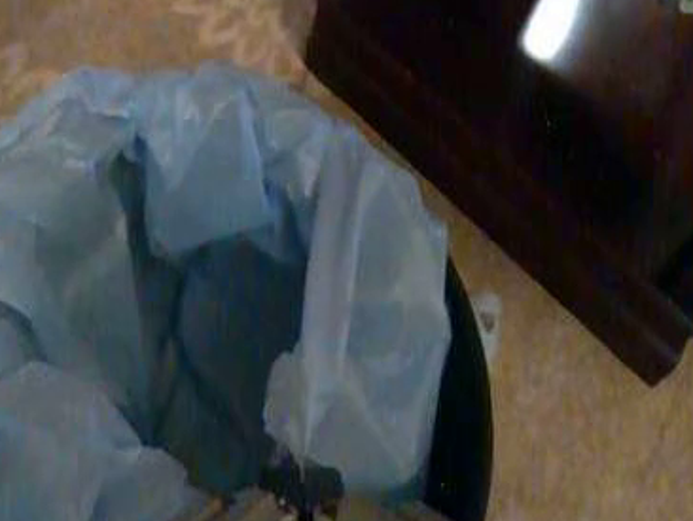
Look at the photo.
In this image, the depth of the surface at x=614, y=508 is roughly 544 mm.
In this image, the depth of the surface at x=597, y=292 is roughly 618 mm.
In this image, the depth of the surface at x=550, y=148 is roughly 616 mm.
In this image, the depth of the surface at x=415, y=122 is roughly 666 mm.
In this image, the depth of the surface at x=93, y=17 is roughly 684 mm.
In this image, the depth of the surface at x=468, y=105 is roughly 640 mm.
